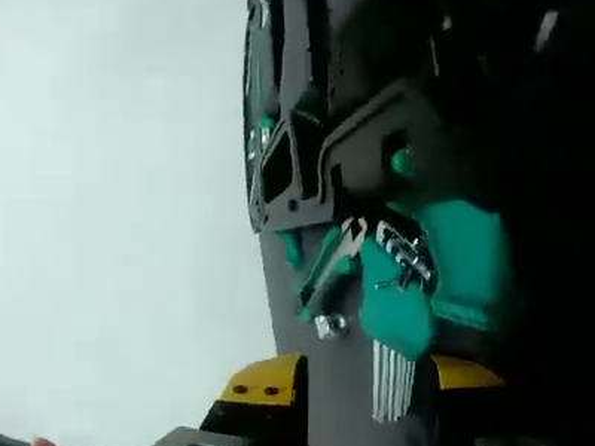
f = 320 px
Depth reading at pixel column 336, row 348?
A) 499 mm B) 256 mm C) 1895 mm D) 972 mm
B)
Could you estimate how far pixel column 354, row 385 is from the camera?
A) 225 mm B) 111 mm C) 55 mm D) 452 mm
A)
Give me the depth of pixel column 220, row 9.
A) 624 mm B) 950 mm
A)
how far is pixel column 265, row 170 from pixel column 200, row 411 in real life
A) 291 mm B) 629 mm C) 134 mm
B)
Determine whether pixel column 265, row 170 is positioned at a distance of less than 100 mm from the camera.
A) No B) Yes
A)
